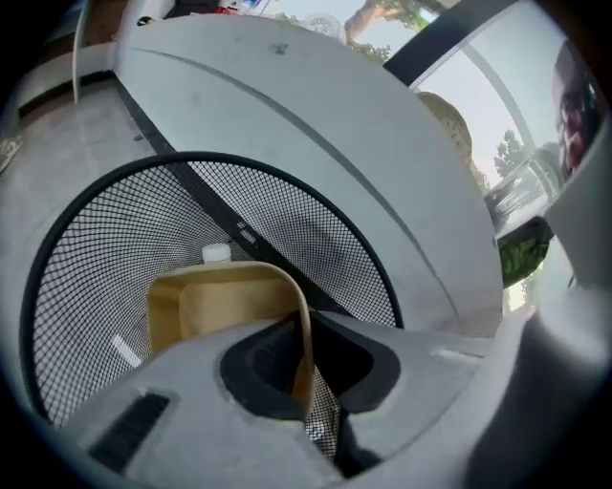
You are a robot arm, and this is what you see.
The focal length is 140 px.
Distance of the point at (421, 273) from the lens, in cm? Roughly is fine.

17 cm

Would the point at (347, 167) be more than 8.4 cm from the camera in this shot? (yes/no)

yes

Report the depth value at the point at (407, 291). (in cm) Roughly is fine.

20 cm

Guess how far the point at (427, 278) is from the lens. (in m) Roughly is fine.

0.17 m

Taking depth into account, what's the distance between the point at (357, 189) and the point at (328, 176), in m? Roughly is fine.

0.04 m

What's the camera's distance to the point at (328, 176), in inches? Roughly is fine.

6 in

